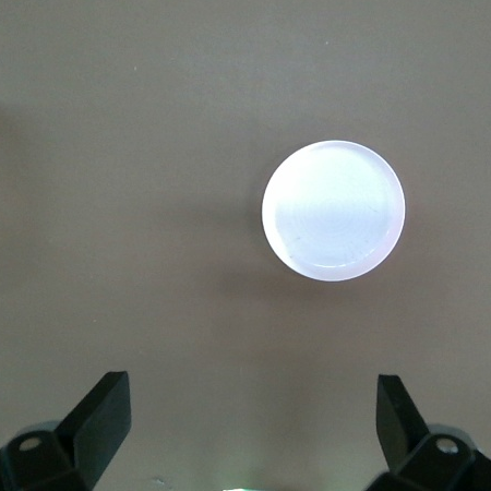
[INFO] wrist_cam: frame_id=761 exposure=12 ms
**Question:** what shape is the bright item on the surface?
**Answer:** It's round, like a disc.

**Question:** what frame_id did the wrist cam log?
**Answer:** The logged frame_id is 761.

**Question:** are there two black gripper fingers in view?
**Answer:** Yes, one is at the lower left and the other at the lower right.

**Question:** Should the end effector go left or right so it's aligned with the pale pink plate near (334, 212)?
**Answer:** right

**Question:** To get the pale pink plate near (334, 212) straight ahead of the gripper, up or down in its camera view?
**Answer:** up

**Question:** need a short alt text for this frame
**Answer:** White round dish below open black gripper

